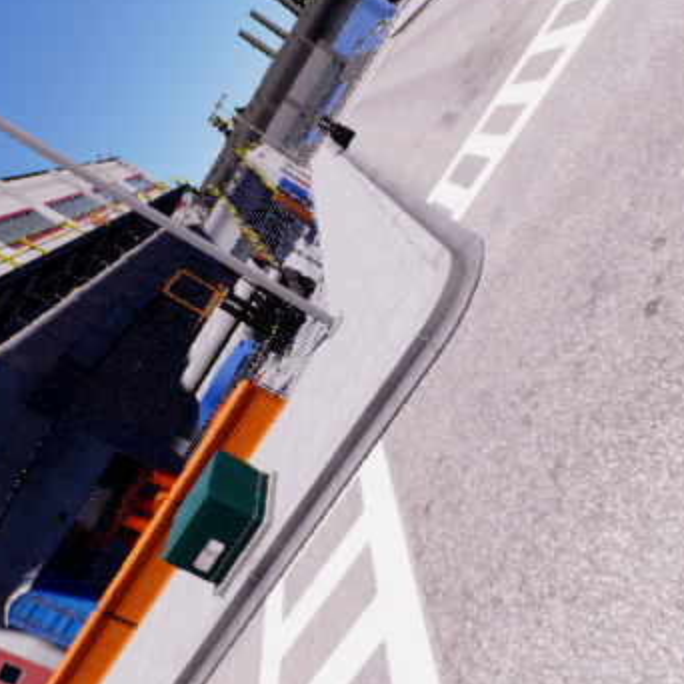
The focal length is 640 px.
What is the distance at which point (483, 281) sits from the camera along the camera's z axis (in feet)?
26.2

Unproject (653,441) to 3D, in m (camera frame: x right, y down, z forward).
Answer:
(1.98, 0.62, 4.03)

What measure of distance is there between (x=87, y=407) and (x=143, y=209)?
11.7 meters

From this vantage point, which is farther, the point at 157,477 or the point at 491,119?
the point at 157,477

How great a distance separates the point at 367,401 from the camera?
863cm

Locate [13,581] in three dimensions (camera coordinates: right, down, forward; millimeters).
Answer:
(-11912, 8638, 23938)

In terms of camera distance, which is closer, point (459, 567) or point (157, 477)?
point (459, 567)

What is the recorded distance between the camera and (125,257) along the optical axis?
36.1m

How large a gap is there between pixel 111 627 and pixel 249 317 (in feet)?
26.8

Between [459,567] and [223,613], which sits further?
[223,613]

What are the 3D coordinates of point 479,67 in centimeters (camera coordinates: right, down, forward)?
(339, -679, 1546)

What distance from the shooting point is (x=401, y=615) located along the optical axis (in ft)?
18.6

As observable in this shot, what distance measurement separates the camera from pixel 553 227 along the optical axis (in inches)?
275

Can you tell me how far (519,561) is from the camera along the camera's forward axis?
15.1 ft

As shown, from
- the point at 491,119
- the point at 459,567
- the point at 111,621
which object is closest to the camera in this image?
the point at 459,567

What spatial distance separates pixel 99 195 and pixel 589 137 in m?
43.1

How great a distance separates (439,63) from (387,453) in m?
18.5

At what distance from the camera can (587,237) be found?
6166 millimetres

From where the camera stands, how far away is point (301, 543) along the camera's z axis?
8763mm

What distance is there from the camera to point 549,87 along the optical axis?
9.70 meters

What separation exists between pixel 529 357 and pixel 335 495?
3689 mm

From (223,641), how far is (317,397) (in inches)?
160

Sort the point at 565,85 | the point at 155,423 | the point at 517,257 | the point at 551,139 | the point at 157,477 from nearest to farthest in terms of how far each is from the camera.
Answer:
the point at 517,257
the point at 551,139
the point at 565,85
the point at 157,477
the point at 155,423
